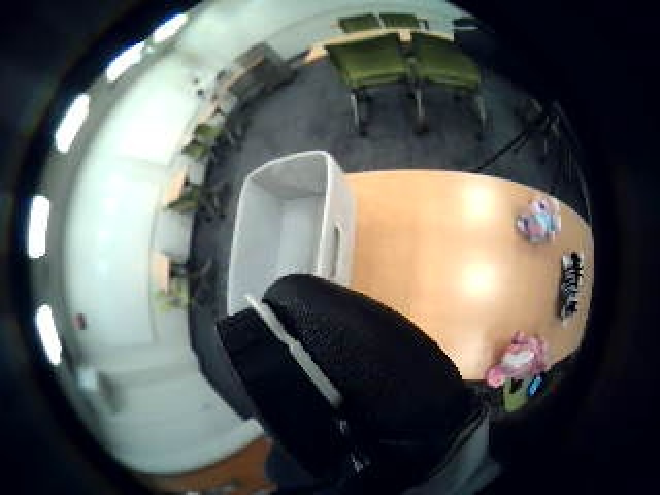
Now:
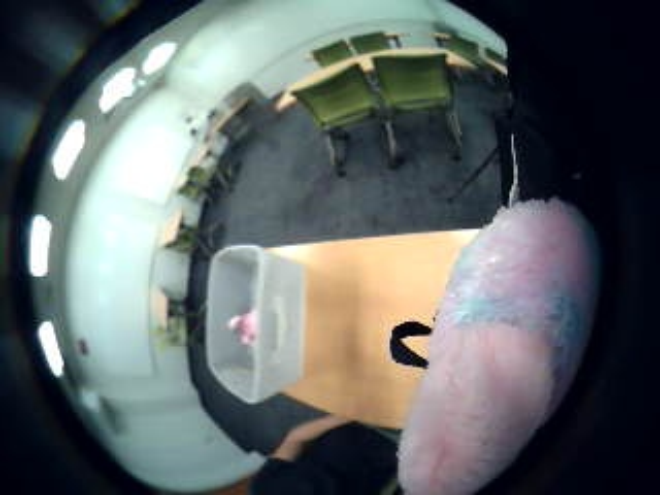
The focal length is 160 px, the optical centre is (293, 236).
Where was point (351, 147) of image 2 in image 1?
[374, 111]
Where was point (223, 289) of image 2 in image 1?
[254, 220]
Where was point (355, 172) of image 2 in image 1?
[378, 133]
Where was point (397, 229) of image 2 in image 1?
hidden
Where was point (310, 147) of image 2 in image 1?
[329, 107]
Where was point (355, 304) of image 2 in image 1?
[414, 234]
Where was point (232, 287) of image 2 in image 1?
[263, 219]
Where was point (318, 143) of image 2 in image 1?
[339, 103]
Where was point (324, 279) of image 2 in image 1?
[378, 208]
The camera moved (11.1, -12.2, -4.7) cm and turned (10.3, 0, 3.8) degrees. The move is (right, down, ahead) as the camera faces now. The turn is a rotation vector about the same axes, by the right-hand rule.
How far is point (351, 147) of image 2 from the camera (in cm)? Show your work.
In image 1: (374, 111)
Lens distortion: too large to triangulate
Depth ≈ 131.1 cm
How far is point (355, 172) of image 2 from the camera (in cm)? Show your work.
In image 1: (378, 133)
Lens distortion: too large to triangulate
Depth ≈ 121.3 cm
